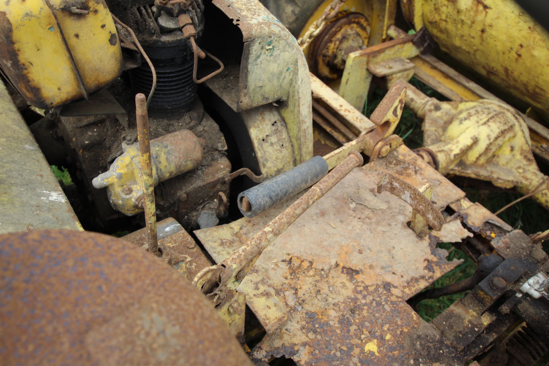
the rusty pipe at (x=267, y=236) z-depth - 1.3 m
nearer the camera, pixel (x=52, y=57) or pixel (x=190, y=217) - Pixel (x=52, y=57)
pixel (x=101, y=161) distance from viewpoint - 1.7 m
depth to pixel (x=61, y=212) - 1.4 m
